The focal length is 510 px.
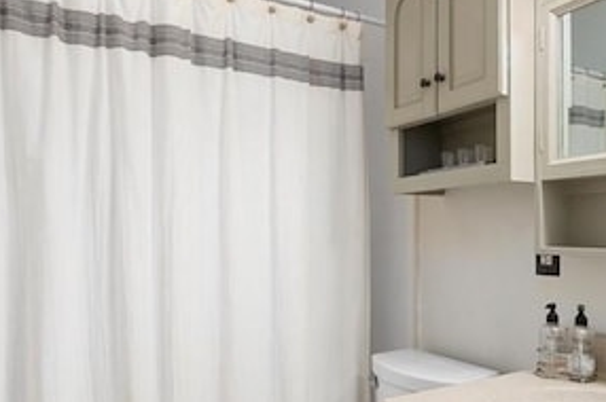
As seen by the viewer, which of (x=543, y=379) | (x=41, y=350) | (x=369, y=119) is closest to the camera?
(x=543, y=379)

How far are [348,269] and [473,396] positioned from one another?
83cm

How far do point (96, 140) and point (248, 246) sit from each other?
54cm

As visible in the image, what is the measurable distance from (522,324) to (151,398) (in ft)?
3.59

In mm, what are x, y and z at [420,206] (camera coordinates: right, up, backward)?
(431, -25, -1792)

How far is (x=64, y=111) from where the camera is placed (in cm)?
151

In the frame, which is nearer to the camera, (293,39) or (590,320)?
(590,320)

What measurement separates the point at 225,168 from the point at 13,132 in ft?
1.85

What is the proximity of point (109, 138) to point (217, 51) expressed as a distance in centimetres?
43

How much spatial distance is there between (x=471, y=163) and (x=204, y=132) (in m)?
0.82

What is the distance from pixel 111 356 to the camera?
4.94 feet

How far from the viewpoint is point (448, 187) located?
140cm

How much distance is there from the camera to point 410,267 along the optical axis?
1.83 meters

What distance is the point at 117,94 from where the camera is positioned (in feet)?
5.16

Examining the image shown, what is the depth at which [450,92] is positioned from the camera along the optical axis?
4.51 feet

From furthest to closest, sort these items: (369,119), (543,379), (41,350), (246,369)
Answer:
(369,119)
(246,369)
(41,350)
(543,379)

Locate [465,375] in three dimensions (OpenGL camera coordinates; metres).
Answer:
(0.47, -0.50, -1.39)

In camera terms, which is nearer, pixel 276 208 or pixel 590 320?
pixel 590 320

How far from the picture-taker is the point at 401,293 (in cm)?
187

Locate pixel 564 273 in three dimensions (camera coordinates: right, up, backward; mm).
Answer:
(701, -197, -1277)

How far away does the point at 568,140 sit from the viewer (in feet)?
3.85

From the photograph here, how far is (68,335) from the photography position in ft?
4.76

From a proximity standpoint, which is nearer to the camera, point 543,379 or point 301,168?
point 543,379
